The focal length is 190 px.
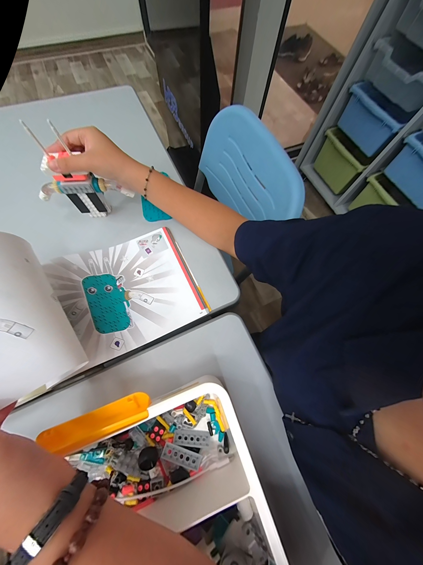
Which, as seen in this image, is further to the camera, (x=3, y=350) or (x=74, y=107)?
(x=74, y=107)

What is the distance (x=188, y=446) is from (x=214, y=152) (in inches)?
26.34

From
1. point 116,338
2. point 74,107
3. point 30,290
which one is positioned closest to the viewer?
point 30,290

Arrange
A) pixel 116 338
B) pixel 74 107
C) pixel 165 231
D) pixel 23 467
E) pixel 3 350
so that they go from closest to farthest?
pixel 23 467 → pixel 3 350 → pixel 116 338 → pixel 165 231 → pixel 74 107

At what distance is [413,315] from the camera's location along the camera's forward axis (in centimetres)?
14.0

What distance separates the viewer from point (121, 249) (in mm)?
353

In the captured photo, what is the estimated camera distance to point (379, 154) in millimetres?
908

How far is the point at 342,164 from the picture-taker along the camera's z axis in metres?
1.051

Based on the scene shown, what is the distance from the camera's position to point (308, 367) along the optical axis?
8.14 inches

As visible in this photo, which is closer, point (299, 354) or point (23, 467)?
point (23, 467)

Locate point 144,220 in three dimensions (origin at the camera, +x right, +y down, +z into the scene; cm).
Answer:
(-13.5, -12.5, 38.0)

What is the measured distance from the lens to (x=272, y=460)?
259 mm

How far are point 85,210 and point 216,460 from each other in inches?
17.96

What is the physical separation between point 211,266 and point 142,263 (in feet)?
0.423

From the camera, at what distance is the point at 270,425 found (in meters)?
0.274

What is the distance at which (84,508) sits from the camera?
0.472ft

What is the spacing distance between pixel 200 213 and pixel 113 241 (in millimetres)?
175

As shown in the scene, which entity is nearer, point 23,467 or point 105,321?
point 23,467

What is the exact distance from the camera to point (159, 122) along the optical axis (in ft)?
4.679

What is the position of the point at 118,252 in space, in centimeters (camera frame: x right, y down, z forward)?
(-17.4, -5.6, 35.1)

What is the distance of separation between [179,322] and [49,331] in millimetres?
164

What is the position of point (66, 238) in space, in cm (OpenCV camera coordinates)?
(-28.1, -8.5, 36.4)

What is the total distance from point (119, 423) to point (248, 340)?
0.656 feet
